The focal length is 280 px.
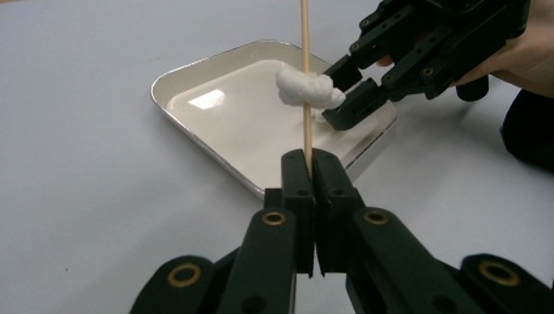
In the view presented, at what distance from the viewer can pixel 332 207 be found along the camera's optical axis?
0.076 meters

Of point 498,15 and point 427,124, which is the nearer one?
point 498,15

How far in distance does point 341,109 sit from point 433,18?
0.083m

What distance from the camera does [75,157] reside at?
17.4 centimetres

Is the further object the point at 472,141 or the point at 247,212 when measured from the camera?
the point at 472,141

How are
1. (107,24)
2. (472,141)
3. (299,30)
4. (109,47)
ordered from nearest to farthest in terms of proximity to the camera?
(472,141)
(109,47)
(107,24)
(299,30)

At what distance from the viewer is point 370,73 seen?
300mm

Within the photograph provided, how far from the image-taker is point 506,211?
19.3 centimetres

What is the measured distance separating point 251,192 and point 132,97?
0.129 meters

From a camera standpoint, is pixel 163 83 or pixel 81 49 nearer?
pixel 163 83

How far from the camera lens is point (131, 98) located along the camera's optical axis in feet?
0.721

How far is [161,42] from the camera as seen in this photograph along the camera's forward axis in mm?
284

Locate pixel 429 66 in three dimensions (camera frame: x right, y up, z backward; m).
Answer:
(0.091, 0.054, -0.168)

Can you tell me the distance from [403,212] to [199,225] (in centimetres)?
12.6

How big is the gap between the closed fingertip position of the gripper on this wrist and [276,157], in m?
0.083

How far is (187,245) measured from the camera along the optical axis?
14.7 centimetres

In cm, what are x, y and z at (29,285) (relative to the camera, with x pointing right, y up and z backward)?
(-10.9, -5.7, -12.4)

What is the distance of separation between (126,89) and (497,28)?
0.254 metres

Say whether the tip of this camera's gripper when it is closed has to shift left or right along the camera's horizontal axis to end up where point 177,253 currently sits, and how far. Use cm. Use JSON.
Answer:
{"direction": "left", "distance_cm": 6.0}

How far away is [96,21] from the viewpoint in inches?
11.63

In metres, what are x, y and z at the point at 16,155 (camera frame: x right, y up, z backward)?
(-0.158, 0.001, -0.170)

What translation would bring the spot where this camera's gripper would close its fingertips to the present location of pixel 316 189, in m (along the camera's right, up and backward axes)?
(0.003, -0.003, 0.023)

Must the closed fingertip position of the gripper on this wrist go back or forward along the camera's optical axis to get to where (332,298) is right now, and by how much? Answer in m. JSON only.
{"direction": "forward", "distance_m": 0.025}

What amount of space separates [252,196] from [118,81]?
0.156 m

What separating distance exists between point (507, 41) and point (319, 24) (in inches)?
9.46

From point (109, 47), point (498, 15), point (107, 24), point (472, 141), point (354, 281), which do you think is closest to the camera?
point (354, 281)

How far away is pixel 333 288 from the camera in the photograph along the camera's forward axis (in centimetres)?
14.2
